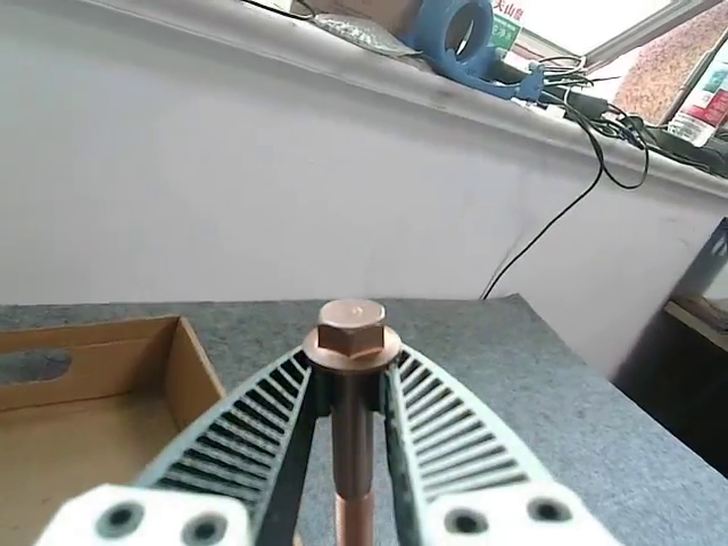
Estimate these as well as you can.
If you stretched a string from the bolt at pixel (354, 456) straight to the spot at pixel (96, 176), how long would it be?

Around 13.7 inches, point to point.

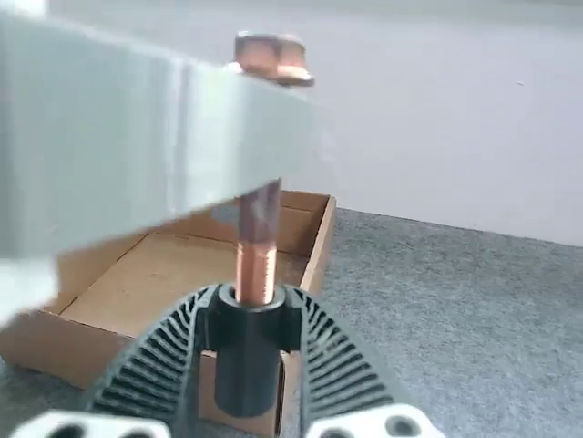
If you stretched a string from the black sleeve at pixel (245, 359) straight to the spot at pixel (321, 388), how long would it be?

Around 1.2 inches, point to point.

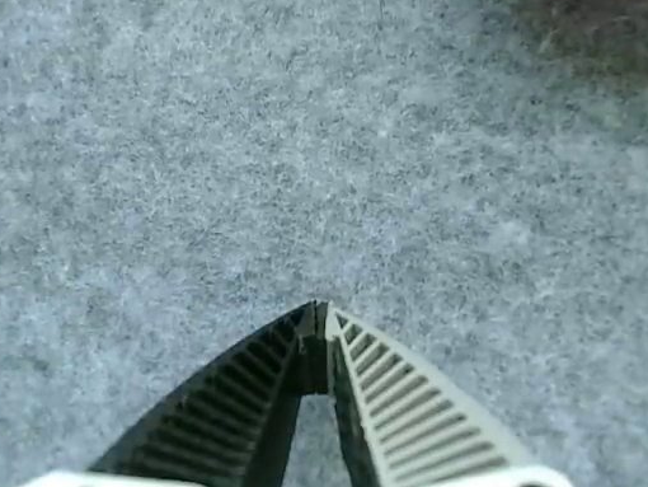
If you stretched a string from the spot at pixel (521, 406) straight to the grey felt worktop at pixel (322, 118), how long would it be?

Around 3.0 inches, point to point.

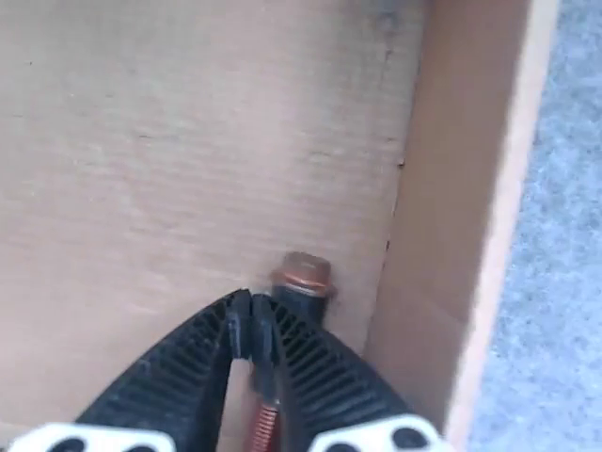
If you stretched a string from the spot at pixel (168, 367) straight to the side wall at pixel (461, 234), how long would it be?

Around 2.7 inches, point to point.

